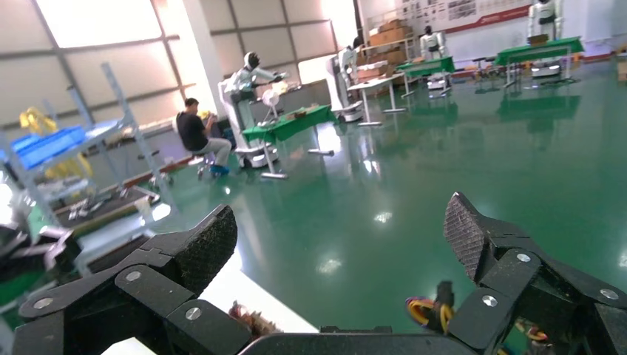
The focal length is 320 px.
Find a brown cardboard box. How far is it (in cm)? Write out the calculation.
Pixel: (395, 35)
Edges: (370, 41), (410, 30)
Size in the image = √((410 - 370)² + (41 - 30)²) = 41 px
Physical size ≈ 87.7 cm
Distance from the camera = focal length · physical size / size in the image = 320 · 87.7 / 41 = 684.5 cm
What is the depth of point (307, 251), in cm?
236.2
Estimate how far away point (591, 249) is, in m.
1.742
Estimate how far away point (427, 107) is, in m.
5.221
